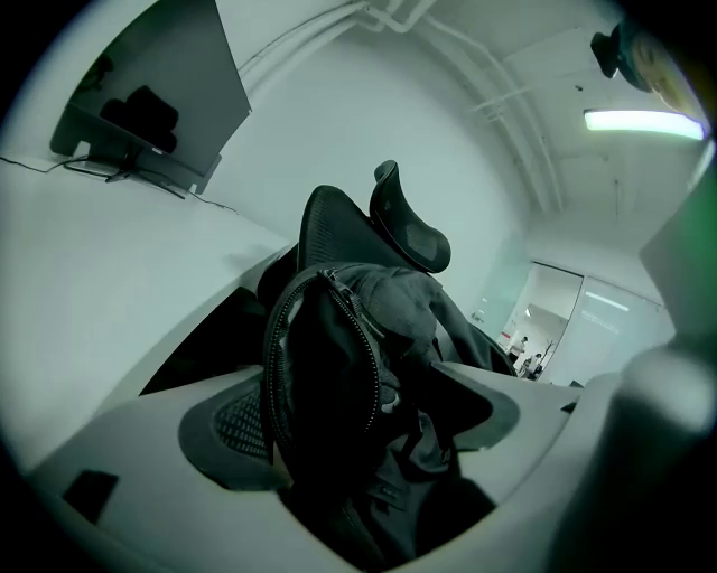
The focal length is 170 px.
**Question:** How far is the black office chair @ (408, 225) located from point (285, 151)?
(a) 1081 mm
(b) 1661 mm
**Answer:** (a) 1081 mm

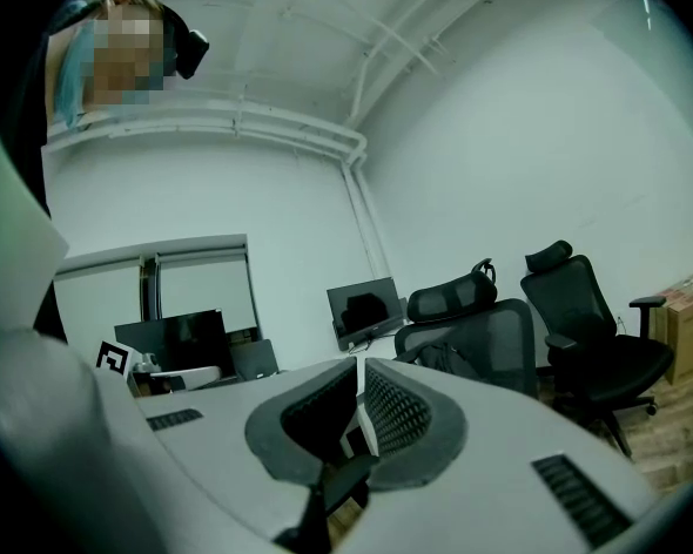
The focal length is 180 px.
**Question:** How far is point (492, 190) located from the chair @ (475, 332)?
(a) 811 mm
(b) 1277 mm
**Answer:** (b) 1277 mm

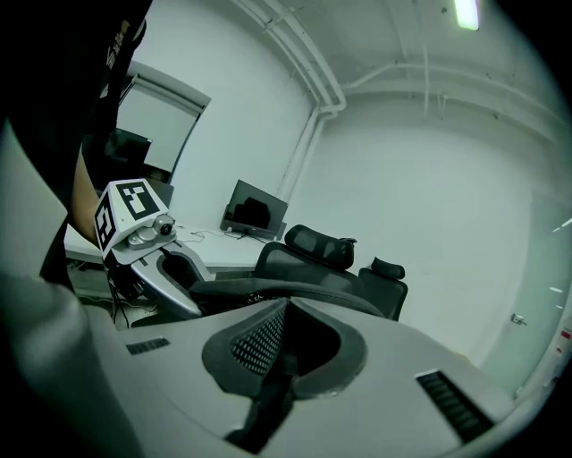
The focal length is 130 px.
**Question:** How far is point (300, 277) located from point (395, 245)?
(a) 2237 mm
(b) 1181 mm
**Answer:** (b) 1181 mm

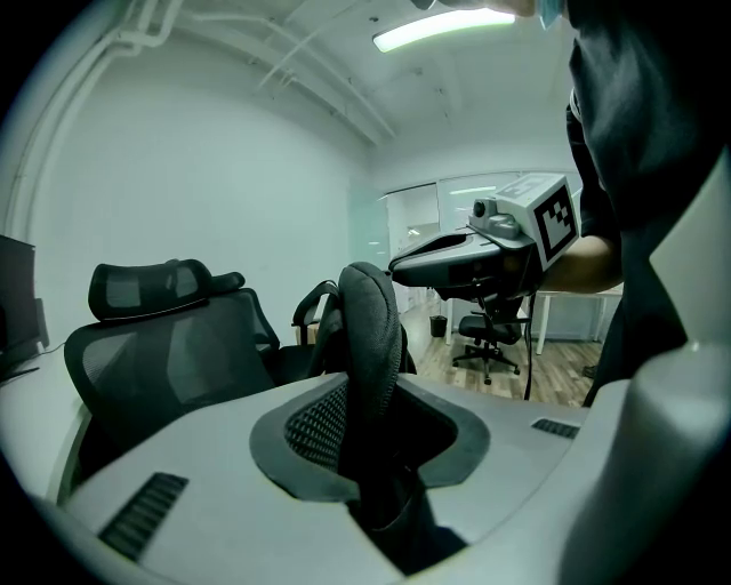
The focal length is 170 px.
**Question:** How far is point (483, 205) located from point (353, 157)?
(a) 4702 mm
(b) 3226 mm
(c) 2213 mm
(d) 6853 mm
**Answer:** (b) 3226 mm

